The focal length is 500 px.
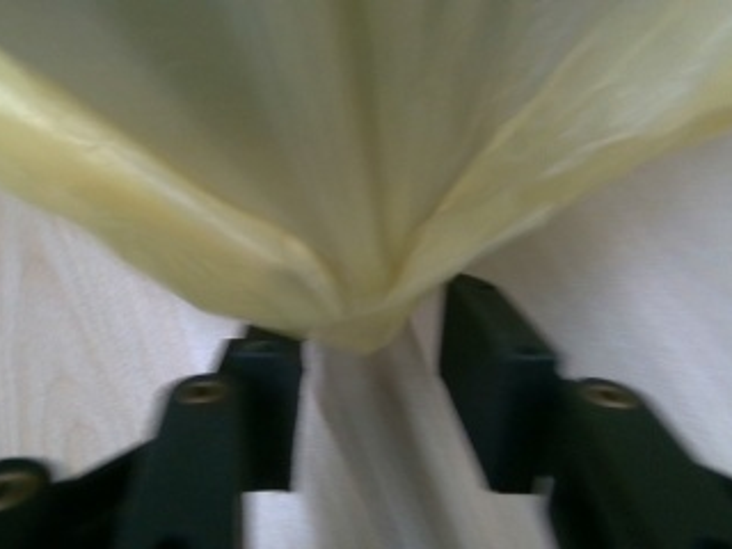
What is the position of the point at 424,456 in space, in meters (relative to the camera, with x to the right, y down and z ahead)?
(0.013, 0.042, 0.115)

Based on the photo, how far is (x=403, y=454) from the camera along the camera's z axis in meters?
0.12

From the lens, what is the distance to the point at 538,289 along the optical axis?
4.78 inches

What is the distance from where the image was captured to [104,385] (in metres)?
0.12

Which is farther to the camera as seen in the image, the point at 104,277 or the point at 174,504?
the point at 104,277

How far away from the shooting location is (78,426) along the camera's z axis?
0.393 ft

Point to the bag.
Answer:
(353,309)

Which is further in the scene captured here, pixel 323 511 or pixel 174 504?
pixel 323 511

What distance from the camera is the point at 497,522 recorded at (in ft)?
0.36

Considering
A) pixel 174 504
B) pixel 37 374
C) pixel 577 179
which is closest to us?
pixel 174 504

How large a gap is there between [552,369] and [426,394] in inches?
2.01

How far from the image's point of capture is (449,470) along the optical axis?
114mm

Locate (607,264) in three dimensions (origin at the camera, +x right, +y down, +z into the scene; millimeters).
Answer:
(58, -2, 125)

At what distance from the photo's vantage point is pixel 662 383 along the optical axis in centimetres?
11.7

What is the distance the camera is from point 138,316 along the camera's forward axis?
0.13 metres

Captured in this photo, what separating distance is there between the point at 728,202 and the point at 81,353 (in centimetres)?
16.8

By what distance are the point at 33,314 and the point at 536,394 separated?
0.13m
